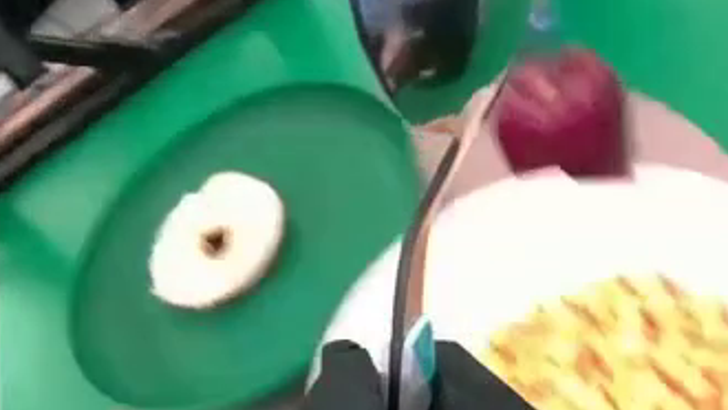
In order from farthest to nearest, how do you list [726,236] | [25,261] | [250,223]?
[25,261], [250,223], [726,236]

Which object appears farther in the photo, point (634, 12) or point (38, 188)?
point (38, 188)

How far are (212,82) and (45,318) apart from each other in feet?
0.888

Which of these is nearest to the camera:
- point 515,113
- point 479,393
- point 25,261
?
point 479,393

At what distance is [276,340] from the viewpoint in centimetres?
41.9

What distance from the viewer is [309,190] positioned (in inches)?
19.53

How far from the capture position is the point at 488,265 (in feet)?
0.998

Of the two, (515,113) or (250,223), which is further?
(250,223)

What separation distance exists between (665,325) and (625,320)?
0.015m

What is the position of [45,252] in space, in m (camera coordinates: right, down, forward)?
(-0.298, 0.044, 0.644)

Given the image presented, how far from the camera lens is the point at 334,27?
2.128ft

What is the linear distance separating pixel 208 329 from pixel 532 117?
24.0 centimetres

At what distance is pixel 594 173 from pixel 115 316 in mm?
324

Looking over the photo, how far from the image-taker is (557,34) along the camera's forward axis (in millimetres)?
507

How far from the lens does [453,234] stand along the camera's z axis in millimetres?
306

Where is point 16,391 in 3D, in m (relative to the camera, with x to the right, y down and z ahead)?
(-0.273, 0.146, 0.533)

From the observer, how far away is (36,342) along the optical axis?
22.14 inches

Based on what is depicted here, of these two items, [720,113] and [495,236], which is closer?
[495,236]

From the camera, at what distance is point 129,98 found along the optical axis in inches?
29.33

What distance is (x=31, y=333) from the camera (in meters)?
0.573

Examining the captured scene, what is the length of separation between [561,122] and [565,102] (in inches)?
0.43

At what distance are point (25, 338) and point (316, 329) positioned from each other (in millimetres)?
305

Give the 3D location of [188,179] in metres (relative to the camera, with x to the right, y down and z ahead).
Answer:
(-0.135, -0.019, 0.540)
